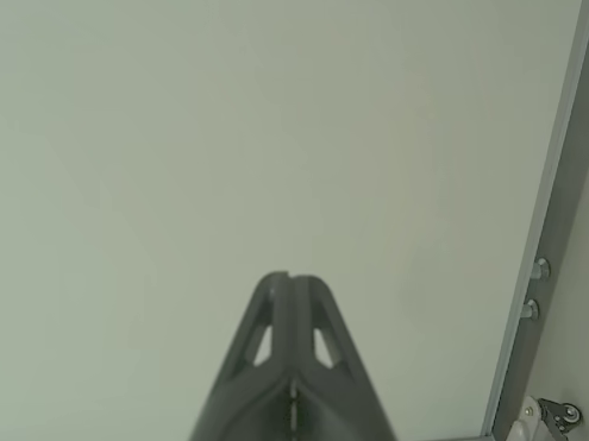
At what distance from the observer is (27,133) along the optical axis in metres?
0.735

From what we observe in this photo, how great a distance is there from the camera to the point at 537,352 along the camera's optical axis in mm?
1032

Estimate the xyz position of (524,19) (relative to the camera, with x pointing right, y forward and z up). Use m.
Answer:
(0.278, 0.726, 0.244)

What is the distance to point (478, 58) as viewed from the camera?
0.745 m

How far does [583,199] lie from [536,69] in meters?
0.227

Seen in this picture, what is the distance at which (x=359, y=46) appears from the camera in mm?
725

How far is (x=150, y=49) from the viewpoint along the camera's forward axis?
70.0 cm

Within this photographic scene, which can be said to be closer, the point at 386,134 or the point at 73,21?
the point at 73,21

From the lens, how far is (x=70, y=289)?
33.62 inches

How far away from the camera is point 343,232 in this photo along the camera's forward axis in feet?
2.801

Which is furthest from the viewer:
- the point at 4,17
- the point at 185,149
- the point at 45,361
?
the point at 45,361

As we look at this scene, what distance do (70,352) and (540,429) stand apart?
0.765 m

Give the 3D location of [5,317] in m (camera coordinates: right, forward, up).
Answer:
(-0.442, 0.867, -0.149)

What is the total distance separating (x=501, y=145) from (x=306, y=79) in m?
0.286

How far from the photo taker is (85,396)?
96.6cm

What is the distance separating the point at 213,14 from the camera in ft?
2.262

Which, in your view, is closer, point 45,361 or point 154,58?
point 154,58

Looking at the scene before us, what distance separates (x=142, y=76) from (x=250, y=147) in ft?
0.534

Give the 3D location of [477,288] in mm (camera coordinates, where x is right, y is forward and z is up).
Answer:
(289, 933, -108)

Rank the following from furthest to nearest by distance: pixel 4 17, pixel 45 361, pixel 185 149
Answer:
1. pixel 45 361
2. pixel 185 149
3. pixel 4 17

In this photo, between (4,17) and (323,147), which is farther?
(323,147)

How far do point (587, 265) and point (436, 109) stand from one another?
1.116 feet

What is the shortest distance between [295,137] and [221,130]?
9.7 centimetres
